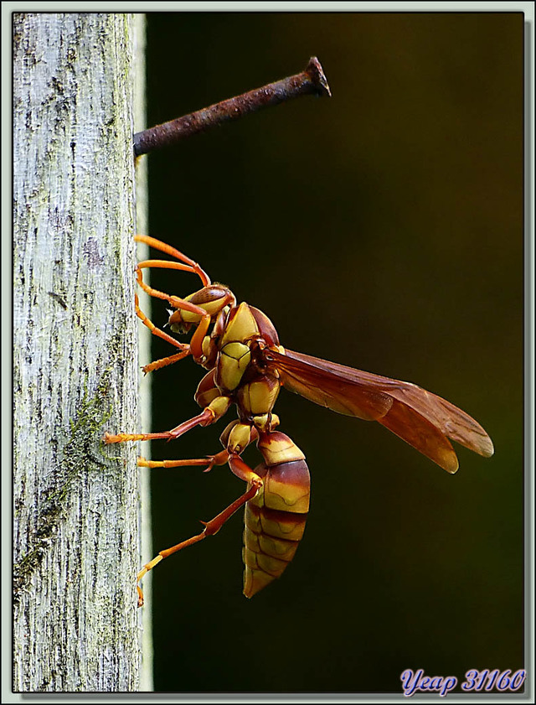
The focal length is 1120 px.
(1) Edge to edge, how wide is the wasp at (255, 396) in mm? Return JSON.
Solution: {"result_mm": 28}
